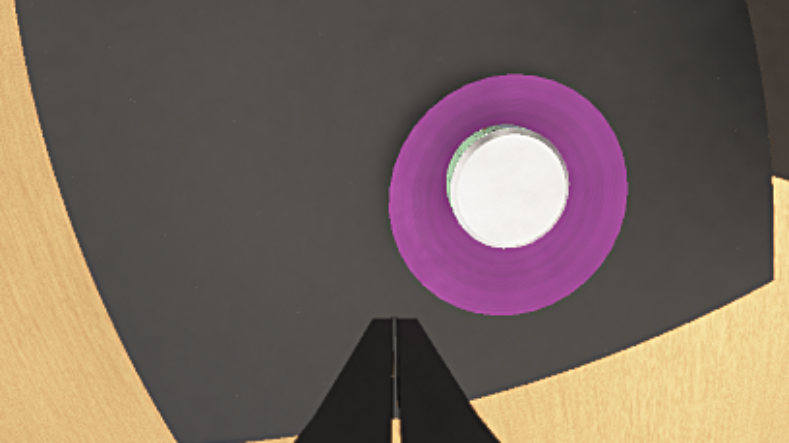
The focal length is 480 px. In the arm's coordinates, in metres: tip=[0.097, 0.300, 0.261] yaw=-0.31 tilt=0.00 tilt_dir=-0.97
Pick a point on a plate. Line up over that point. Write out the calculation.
Plate: pixel (523, 267)
Where the gripper would land: (392, 189)
Offset right in the image ≈ 0.103 m
Offset up in the image ≈ -0.069 m
Image right, in the arm's axes = (cos(yaw), sin(yaw)) = (cos(-0.31), sin(-0.31)) = (0.952, -0.305)
Image up, in the arm's axes = (-sin(yaw), cos(yaw)) = (0.305, 0.952)
Move = offset right × image right + offset up × image up = 0.103 × (0.952, -0.305) + (-0.069) × (0.305, 0.952) = (0.077, -0.097) m
Target = tip + move = (0.097, 0.300) + (0.077, -0.097) = (0.174, 0.203) m
Length of the move = √(0.077² + (-0.097)²) = 0.124 m
Lined up already (within 0.02 m)? 0.124 ≥ 0.02, so no
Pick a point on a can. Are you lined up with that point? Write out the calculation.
Can: pixel (507, 186)
Where the gripper would land: (392, 189)
Offset right in the image ≈ 0.078 m
Offset up in the image ≈ 0.005 m
Image right, in the arm's axes = (cos(yaw), sin(yaw)) = (cos(-0.31), sin(-0.31)) = (0.952, -0.305)
Image up, in the arm's axes = (-sin(yaw), cos(yaw)) = (0.305, 0.952)
Move = offset right × image right + offset up × image up = 0.078 × (0.952, -0.305) + 0.005 × (0.305, 0.952) = (0.076, -0.019) m
Target = tip + move = (0.097, 0.300) + (0.076, -0.019) = (0.173, 0.281) m
Length of the move = √(0.076² + (-0.019)²) = 0.078 m
Lined up (within 0.02 m)? 0.078 ≥ 0.02, so no
